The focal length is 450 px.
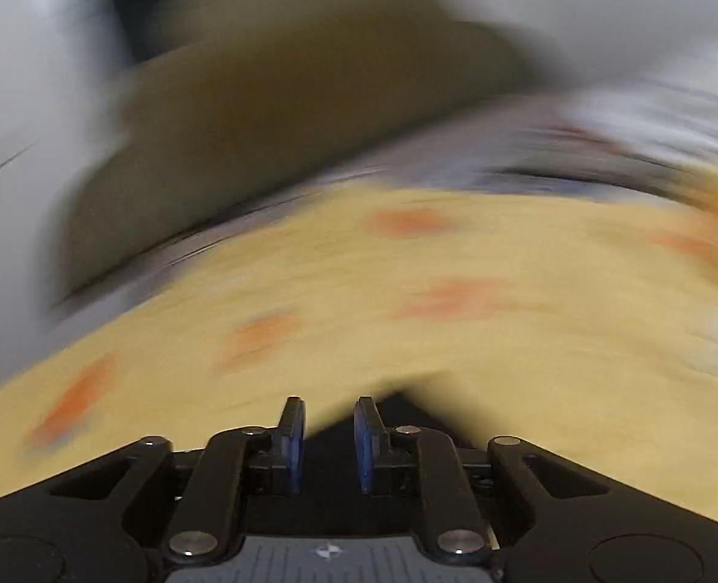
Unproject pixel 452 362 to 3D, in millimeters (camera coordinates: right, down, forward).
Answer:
(71, 53, 339)

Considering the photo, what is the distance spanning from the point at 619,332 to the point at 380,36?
4.527ft

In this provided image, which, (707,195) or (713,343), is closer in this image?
(713,343)

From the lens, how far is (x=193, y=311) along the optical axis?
63.5 centimetres

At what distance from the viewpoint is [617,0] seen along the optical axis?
44.78 inches

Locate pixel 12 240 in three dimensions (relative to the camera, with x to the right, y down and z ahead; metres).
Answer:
(-1.074, -0.170, 1.115)

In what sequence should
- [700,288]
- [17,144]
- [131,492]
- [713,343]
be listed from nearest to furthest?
[131,492] < [713,343] < [700,288] < [17,144]

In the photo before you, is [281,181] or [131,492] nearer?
[131,492]

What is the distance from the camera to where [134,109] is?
3.759ft

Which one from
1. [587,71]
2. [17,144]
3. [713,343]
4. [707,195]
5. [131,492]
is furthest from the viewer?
[587,71]

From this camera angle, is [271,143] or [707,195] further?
[271,143]

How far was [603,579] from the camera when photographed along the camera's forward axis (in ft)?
0.148

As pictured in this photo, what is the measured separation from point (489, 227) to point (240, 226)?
2.624ft

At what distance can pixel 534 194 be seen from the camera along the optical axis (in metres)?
0.628

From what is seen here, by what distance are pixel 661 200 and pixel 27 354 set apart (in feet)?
5.499

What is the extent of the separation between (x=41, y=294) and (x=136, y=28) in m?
0.903

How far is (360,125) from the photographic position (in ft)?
4.645

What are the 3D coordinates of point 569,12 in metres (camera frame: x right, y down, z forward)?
(0.812, -1.061, 1.361)

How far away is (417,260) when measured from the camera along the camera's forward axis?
532 millimetres

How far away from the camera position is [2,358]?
117.1cm

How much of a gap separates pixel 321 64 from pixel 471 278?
1135 millimetres

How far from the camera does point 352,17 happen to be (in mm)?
1304

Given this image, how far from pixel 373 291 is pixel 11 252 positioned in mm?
1272
